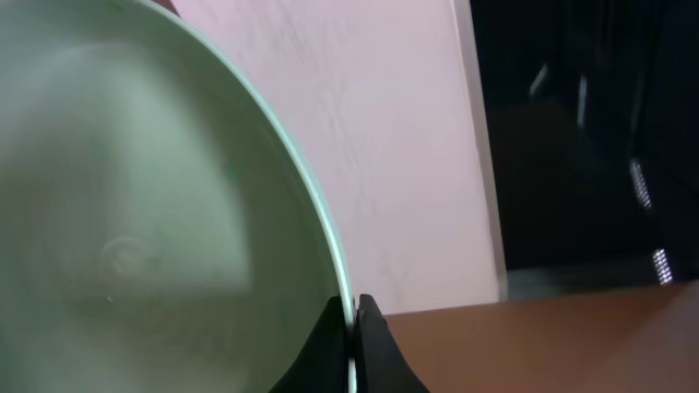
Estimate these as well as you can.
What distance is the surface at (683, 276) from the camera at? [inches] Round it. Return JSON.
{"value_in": 32}
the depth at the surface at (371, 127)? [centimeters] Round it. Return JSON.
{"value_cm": 57}
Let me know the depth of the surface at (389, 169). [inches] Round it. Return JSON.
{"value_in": 25}
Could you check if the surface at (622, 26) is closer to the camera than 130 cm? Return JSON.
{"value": true}
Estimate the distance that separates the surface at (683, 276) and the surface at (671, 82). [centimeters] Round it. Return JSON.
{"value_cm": 52}
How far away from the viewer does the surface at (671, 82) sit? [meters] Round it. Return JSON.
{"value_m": 0.57}
